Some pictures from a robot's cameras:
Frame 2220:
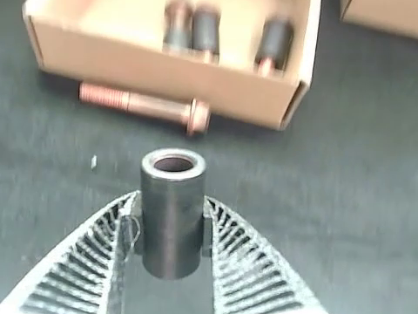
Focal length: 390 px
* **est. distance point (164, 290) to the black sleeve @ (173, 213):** 3.1 in
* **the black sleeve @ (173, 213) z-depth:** 4.4 in
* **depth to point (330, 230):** 8.1 in
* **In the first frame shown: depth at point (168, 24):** 10.1 in
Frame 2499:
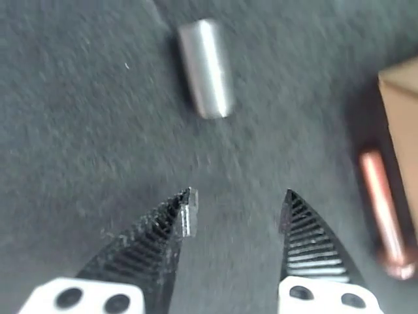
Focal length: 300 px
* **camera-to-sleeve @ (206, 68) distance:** 5.2 in
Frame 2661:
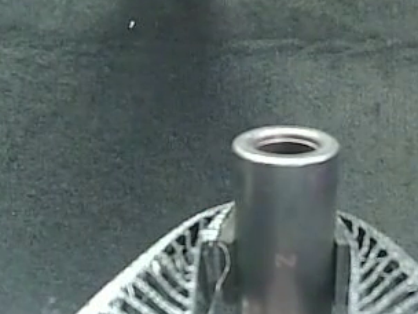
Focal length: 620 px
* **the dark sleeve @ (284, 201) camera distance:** 4.4 in
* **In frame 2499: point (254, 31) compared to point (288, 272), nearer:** point (288, 272)
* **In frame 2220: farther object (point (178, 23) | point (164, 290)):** point (178, 23)
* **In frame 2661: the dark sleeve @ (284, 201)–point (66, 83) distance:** 8.7 in
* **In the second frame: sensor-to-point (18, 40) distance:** 5.3 in
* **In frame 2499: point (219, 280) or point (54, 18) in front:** point (54, 18)
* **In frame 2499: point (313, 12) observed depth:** 5.1 in
